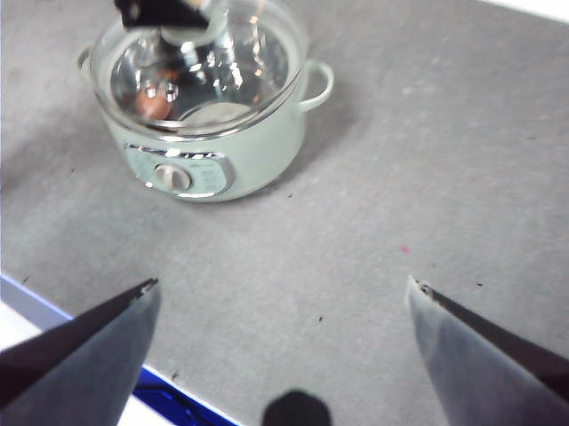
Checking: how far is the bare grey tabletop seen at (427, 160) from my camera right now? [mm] 542 mm
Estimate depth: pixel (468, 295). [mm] 448 mm
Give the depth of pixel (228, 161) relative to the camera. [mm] 428 mm
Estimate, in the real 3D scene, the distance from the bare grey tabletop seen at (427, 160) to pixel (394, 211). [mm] 96 mm
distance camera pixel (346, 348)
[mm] 423 mm
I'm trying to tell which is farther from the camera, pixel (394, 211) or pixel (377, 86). pixel (377, 86)
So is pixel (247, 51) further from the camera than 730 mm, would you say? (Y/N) N
